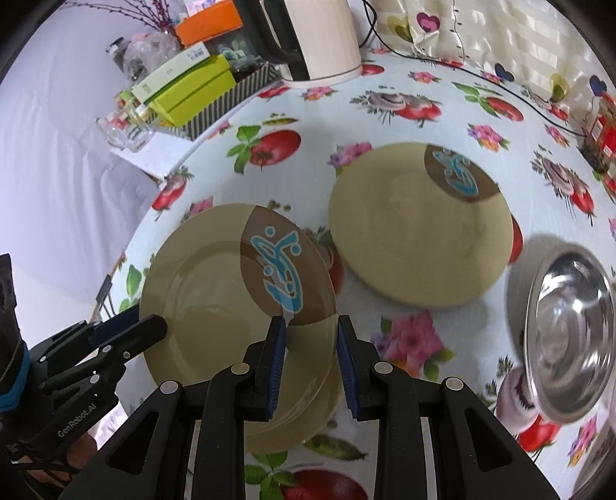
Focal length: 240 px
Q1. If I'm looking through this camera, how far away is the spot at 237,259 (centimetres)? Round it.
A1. 14 cm

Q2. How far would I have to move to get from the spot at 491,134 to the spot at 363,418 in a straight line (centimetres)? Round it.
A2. 31 cm

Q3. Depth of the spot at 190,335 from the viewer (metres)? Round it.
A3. 0.14 m

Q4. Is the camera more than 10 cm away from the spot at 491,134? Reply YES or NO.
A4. YES

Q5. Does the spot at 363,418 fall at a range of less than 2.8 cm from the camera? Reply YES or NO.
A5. NO

